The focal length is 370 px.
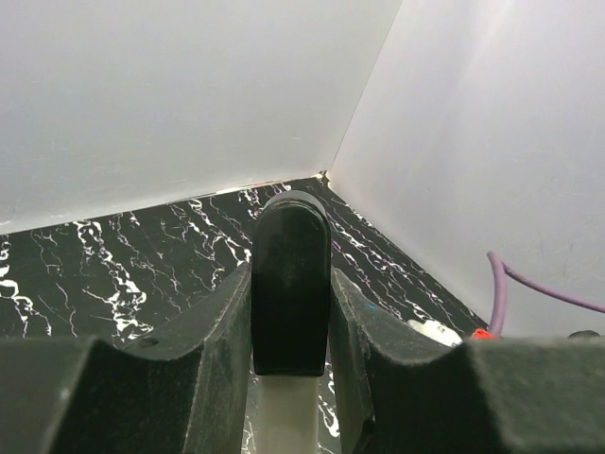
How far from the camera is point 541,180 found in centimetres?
66.2

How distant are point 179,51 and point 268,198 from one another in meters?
0.378

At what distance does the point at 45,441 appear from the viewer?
3.1 centimetres

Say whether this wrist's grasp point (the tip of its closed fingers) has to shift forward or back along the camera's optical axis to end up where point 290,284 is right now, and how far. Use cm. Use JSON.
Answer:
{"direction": "back", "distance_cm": 2.0}

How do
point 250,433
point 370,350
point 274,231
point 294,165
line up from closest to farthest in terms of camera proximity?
point 370,350 → point 274,231 → point 250,433 → point 294,165

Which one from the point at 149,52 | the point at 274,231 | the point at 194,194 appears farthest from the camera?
the point at 194,194

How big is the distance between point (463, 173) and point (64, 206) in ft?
2.525

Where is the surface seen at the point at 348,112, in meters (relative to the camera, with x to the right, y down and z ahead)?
(0.137, -0.306, 0.960)

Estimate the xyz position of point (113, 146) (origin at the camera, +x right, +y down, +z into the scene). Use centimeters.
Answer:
(-31.4, -14.5, 63.6)

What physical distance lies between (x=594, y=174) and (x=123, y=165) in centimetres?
80.7

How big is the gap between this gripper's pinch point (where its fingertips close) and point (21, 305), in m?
0.526

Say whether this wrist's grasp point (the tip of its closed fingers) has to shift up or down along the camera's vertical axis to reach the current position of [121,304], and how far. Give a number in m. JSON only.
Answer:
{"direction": "down", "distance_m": 0.093}

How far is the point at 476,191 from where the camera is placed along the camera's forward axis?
0.753 meters

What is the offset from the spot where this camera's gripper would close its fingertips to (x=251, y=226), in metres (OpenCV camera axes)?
(-0.090, -0.026, 0.637)

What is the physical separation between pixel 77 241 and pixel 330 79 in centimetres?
62.3

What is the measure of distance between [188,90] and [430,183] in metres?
0.542

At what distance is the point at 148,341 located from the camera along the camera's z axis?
0.073m

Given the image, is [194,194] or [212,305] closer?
[212,305]

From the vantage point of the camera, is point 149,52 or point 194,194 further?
point 194,194

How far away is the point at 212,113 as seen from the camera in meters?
0.719

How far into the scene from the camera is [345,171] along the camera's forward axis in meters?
1.033

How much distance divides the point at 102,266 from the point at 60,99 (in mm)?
259

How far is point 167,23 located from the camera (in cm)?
56.7

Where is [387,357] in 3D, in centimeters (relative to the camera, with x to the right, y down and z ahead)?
(1.5, 2.1, 6.1)

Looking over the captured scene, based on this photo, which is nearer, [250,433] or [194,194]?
[250,433]

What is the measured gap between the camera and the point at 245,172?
87.6 centimetres

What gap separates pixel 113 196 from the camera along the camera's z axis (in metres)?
0.694
